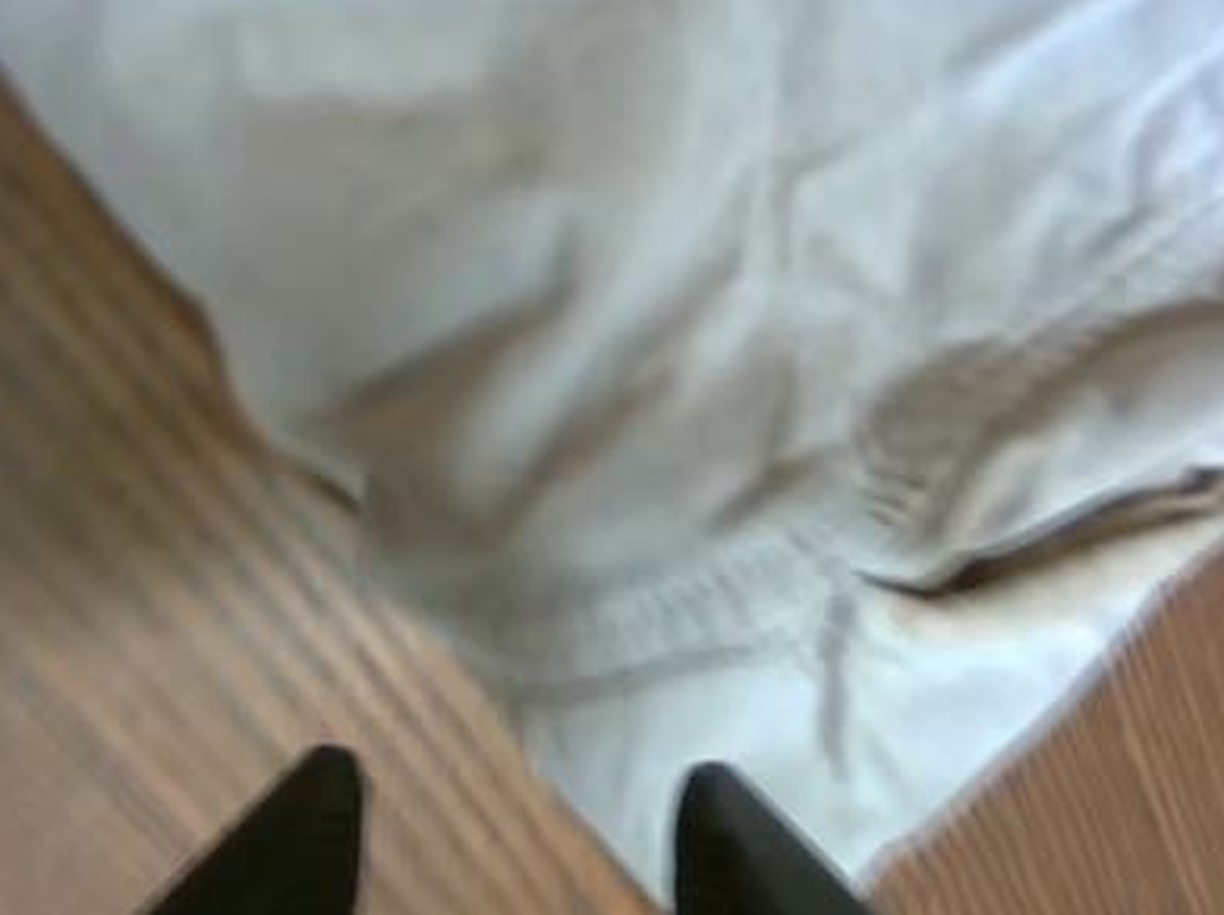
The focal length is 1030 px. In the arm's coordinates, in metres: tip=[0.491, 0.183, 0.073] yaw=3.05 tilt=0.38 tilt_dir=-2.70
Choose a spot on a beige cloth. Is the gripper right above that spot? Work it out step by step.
Beige cloth: at (917, 331)
Going straight down, the gripper lands at: (357, 517)
Error right in the image ≈ 0.092 m
Error up in the image ≈ 0.032 m
Image right, in the arm's axes = (cos(yaw), sin(yaw)) = (cos(3.05), sin(3.05)) = (-0.996, 0.091)
Image up, in the arm's axes = (-sin(yaw), cos(yaw)) = (-0.091, -0.996)
Move = error right · image right + error up · image up = 0.092 · (-0.996, 0.091) + 0.032 · (-0.091, -0.996) = (-0.095, -0.024) m
New position = tip + move = (0.491, 0.183) + (-0.095, -0.024) = (0.396, 0.159) m
Length of the move = √((-0.095)² + (-0.024)²) = 0.098 m
Lined up (within 0.02 m)? 0.098 ≥ 0.02, so no
